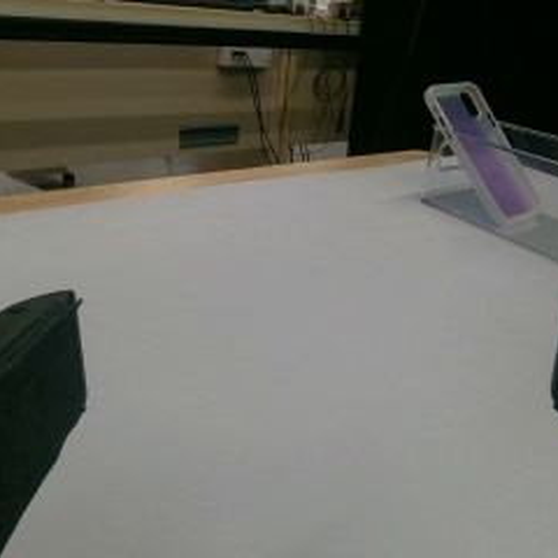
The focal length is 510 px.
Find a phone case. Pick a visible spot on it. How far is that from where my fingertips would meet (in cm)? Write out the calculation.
Where the fingertips would meet: at (306, 312), depth ≈ 11.4 cm
Phone case: at (466, 122), depth ≈ 47.2 cm
Forward = object depth - fingertip depth = 47.2 - 11.4 = 35.8 cm
Right of the fingertips ≈ 18.0 cm
Down from the fingertips ≈ -15.5 cm
Total distance = √(forward² + right² + down²) = √(35.8² + 18.0² + (-15.5)²) = 43.0 cm
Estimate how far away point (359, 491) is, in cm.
19.2
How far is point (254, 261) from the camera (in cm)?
35.4
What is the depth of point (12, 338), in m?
0.07
